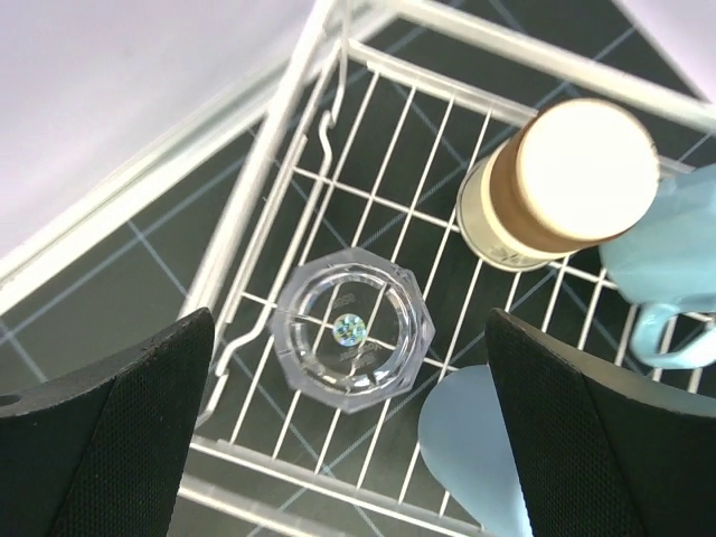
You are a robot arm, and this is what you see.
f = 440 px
1. How big is the depth gap between the surface at 73,175 and the surface at 643,96? Roughly is fine.
0.08 m
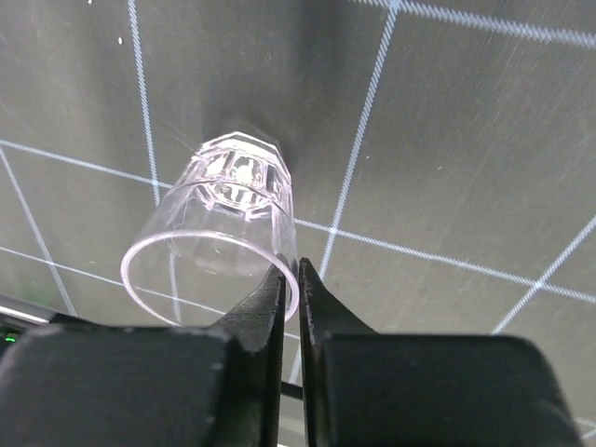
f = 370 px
2. How big is the depth gap between the surface at 372,314 and the surface at 274,77? Roughly is fine.
0.08 m
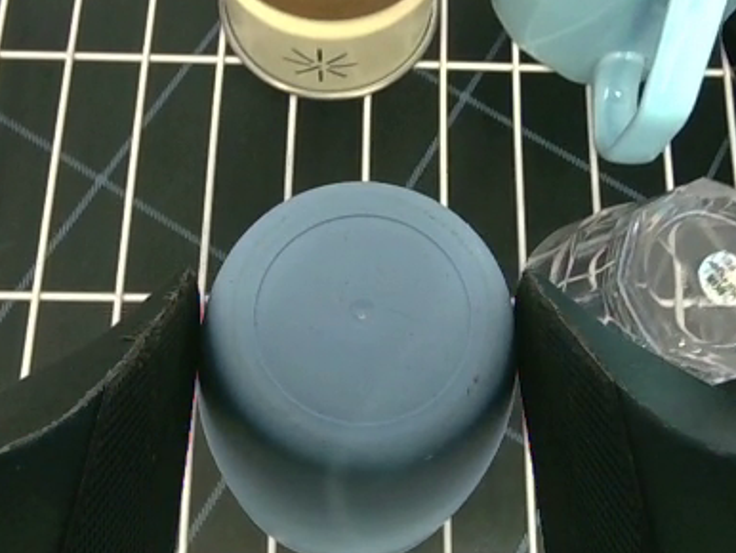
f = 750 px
3. How big is the depth gap between the surface at 184,90 and the surface at 304,283? Roughly is fine.
0.17 m
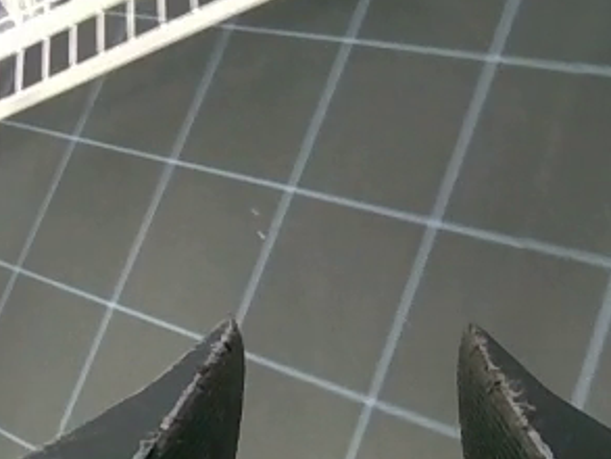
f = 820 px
4. How big is the depth gap between the surface at 184,132 and the surface at 541,393? Roughly is fine.
0.48 m
